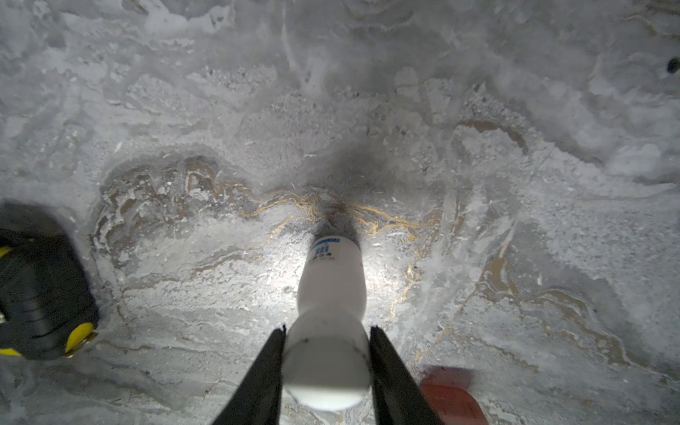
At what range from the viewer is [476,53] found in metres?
0.113

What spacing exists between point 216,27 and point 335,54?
6.0cm

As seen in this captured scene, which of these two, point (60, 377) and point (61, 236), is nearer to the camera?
point (61, 236)

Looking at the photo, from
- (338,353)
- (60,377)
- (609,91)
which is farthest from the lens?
(60,377)

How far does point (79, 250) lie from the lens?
0.160 meters

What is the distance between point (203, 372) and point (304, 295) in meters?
0.147

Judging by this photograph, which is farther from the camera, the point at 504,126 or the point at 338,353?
the point at 504,126

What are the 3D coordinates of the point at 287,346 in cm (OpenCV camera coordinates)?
(-1.4, 4.4, 7.9)

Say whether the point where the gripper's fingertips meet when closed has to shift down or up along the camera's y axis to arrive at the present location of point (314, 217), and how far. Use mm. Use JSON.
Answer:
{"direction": "up", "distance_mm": 44}

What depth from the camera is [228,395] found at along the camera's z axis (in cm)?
19.0

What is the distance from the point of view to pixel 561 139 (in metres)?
0.122

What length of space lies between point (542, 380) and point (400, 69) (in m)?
0.216

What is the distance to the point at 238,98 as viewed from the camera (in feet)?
0.414

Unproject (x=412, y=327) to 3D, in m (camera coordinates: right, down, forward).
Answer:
(0.057, 0.076, 0.160)

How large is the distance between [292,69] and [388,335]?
0.542 ft

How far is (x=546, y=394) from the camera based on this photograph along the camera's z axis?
16.9 centimetres

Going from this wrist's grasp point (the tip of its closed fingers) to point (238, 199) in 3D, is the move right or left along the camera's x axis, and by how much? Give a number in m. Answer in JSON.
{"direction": "left", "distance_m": 0.053}

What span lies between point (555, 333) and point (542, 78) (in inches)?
5.80

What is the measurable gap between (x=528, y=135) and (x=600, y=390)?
0.591 feet

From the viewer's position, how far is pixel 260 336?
0.171 m

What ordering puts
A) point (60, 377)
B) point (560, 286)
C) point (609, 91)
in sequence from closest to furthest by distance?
1. point (609, 91)
2. point (560, 286)
3. point (60, 377)

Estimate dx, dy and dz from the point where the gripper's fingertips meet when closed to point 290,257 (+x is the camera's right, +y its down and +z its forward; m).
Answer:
(-0.023, -0.020, 0.057)

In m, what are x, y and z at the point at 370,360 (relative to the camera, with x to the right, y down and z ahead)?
(0.014, 0.049, 0.081)

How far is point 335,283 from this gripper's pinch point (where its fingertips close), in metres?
0.021

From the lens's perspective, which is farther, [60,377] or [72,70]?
[60,377]

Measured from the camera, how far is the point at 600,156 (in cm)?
12.3

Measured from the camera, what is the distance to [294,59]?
0.119 meters
